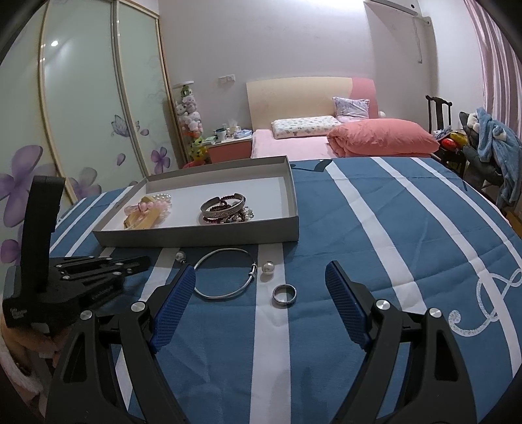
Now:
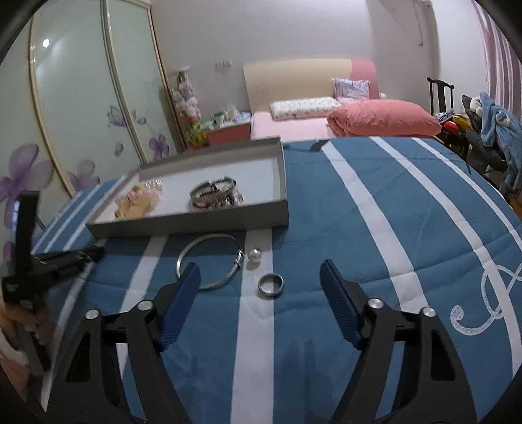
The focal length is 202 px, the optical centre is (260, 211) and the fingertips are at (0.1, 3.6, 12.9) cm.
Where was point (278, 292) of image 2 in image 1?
[291, 301]
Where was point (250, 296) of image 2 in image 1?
[264, 305]
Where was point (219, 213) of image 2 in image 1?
[230, 227]
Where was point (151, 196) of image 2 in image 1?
[161, 208]
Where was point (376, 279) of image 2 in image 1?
[379, 288]
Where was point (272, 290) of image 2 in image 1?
[285, 299]
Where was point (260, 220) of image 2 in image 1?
[272, 235]
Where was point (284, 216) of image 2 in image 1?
[295, 232]
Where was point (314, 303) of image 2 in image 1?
[325, 311]
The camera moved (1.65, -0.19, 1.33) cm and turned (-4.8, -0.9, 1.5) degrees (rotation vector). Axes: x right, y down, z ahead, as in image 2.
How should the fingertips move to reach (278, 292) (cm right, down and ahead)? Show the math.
In image 1: (291, 301)
Lens distortion: too large to triangulate
Estimated depth ≈ 15.4 cm
Right of the camera ≈ 1.4 cm
Down from the camera ≈ 6.6 cm
Offset = (right, down, depth) - fingertips = (1.4, 6.6, 15.4) - (0.1, 3.6, 12.9) = (1.3, 3.0, 2.5) cm
If I closed now, would that point be between the fingertips? no
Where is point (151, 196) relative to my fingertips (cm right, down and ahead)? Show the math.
In image 1: (161, 208)
Lens distortion: too large to triangulate
Estimated depth ≈ 28.7 cm
Right of the camera ≈ -17.3 cm
Down from the camera ≈ -2.5 cm
Offset = (right, down, depth) - fingertips = (-17.3, -2.5, 28.7) - (0.1, 3.6, 12.9) = (-17.4, -6.1, 15.8) cm
If I closed now, would that point be between the fingertips? no
